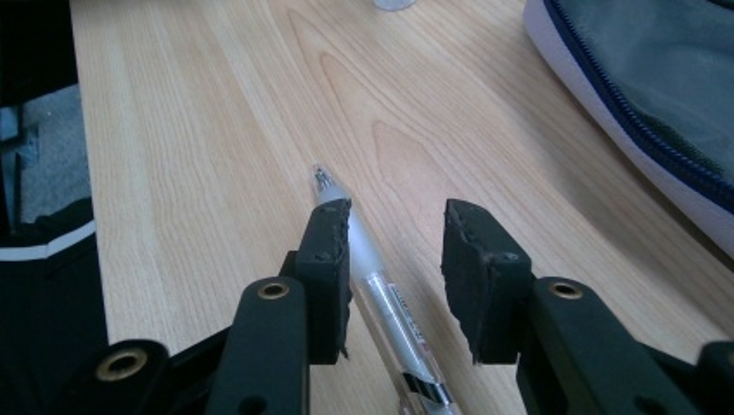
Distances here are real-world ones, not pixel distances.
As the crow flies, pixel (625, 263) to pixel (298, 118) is 142 millimeters.
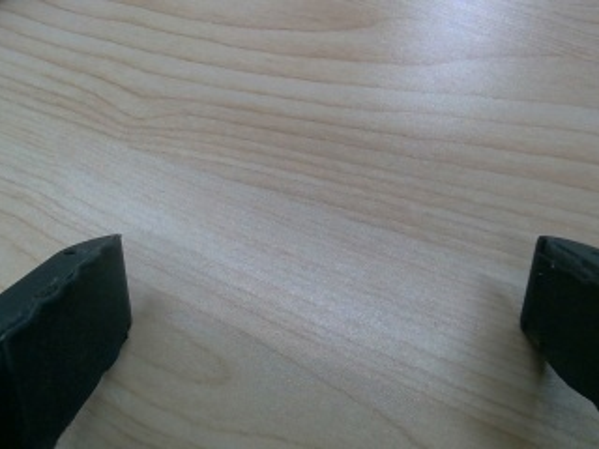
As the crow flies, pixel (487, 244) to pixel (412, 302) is 27 millimeters.
